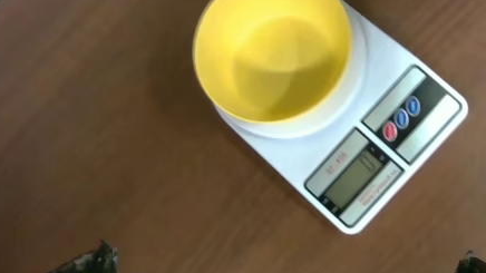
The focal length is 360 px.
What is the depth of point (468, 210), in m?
0.306
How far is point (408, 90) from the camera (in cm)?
30.8
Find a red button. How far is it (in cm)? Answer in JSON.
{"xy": [390, 127], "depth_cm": 30.7}
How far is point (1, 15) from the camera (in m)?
0.424
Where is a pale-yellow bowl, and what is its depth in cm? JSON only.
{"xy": [273, 31], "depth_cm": 31.2}
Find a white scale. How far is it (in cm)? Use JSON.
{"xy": [348, 161], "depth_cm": 30.9}
